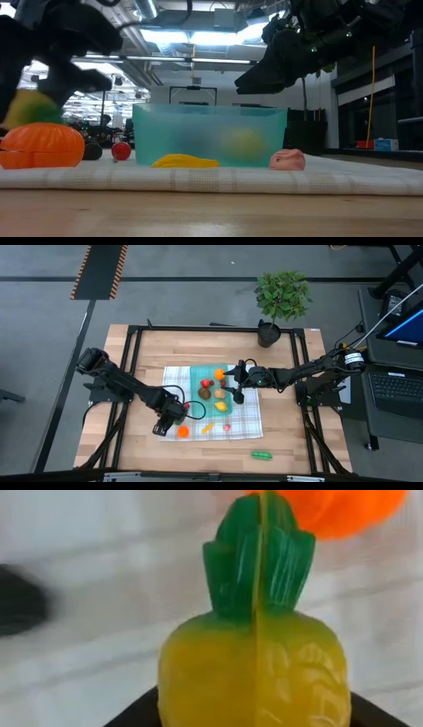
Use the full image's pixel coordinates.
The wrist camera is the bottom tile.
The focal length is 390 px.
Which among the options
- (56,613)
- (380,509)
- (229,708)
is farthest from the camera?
(56,613)

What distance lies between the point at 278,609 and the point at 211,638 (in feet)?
0.05

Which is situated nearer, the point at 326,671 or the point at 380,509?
the point at 326,671

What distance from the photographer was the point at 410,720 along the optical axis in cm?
15.2

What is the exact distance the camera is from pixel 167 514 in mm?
128

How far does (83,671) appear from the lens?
0.437 feet

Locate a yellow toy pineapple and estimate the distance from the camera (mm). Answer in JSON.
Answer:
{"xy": [252, 724], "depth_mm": 69}

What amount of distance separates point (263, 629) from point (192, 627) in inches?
0.58

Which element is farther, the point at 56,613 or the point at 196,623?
the point at 56,613

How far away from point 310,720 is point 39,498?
0.335ft

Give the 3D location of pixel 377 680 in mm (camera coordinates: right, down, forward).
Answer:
(62, 27, 147)

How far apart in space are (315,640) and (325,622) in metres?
0.07

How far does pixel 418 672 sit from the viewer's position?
0.15 meters

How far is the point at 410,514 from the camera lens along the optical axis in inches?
5.55

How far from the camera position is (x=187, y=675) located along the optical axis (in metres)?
0.07

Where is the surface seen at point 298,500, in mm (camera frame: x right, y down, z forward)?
(22, -28, 103)

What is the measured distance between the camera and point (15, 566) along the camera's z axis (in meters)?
0.12

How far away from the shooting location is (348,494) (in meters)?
0.10
